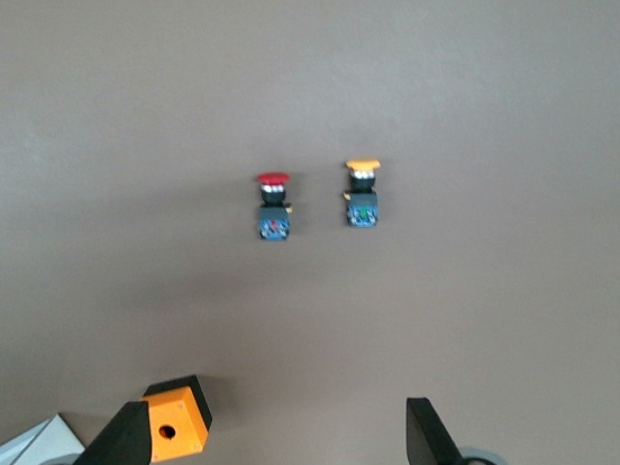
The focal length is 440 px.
Estimate the true distance between the surface at (371, 220) and the surface at (138, 18). Roughly is fine.
~14 inches.
What distance separates the surface at (158, 69) from the camera? Roughly is fine.
~20 inches.
Which is the more distant of the surface at (536, 336) and the surface at (566, 15)?
The surface at (536, 336).
Report the point-to-point distance between the surface at (577, 44) and the surface at (598, 353). Roughly is fine.
~16 inches.
Which of the surface at (598, 353) and the surface at (138, 18) is the camera farther from?
The surface at (598, 353).
